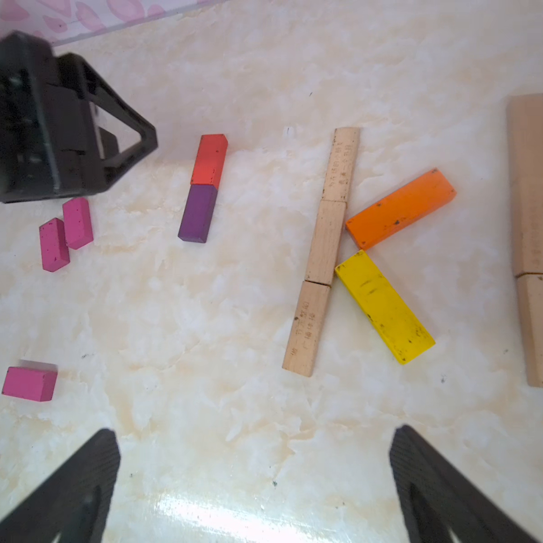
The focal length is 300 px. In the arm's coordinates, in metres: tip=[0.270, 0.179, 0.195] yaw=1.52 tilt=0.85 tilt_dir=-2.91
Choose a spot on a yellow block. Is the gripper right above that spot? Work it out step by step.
Yellow block: at (407, 338)
Where the gripper would land: (316, 411)
Error right in the image ~ 0.076 m
Error up in the image ~ 0.053 m
Image right, in the arm's axes = (cos(yaw), sin(yaw)) = (cos(1.52), sin(1.52)) = (0.051, 0.999)
Image up, in the arm's axes = (-sin(yaw), cos(yaw)) = (-0.999, 0.051)
Move = error right * image right + error up * image up = 0.076 * (0.051, 0.999) + 0.053 * (-0.999, 0.051) = (-0.049, 0.079) m
Goal = tip + move = (0.270, 0.179) + (-0.049, 0.079) = (0.221, 0.258) m
Length of the move = sqrt((-0.049)**2 + 0.079**2) = 0.093 m
Lined up (within 0.02 m)? 0.093 >= 0.02, so no
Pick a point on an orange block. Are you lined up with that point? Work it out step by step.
Orange block: at (428, 193)
Where the gripper would land: (316, 411)
Error right in the image ~ 0.111 m
Error up in the image ~ 0.167 m
Image right, in the arm's axes = (cos(yaw), sin(yaw)) = (cos(1.52), sin(1.52)) = (0.051, 0.999)
Image up, in the arm's axes = (-sin(yaw), cos(yaw)) = (-0.999, 0.051)
Move = error right * image right + error up * image up = 0.111 * (0.051, 0.999) + 0.167 * (-0.999, 0.051) = (-0.161, 0.119) m
Goal = tip + move = (0.270, 0.179) + (-0.161, 0.119) = (0.109, 0.298) m
Length of the move = sqrt((-0.161)**2 + 0.119**2) = 0.200 m
Lined up (within 0.02 m)? 0.200 >= 0.02, so no
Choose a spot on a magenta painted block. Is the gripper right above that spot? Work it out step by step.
Magenta painted block: at (54, 247)
Where the gripper would land: (316, 411)
Error right in the image ~ -0.309 m
Error up in the image ~ 0.172 m
Image right, in the arm's axes = (cos(yaw), sin(yaw)) = (cos(1.52), sin(1.52)) = (0.051, 0.999)
Image up, in the arm's axes = (-sin(yaw), cos(yaw)) = (-0.999, 0.051)
Move = error right * image right + error up * image up = -0.309 * (0.051, 0.999) + 0.172 * (-0.999, 0.051) = (-0.188, -0.300) m
Goal = tip + move = (0.270, 0.179) + (-0.188, -0.300) = (0.082, -0.121) m
Length of the move = sqrt((-0.188)**2 + (-0.300)**2) = 0.354 m
Lined up (within 0.02 m)? 0.354 >= 0.02, so no
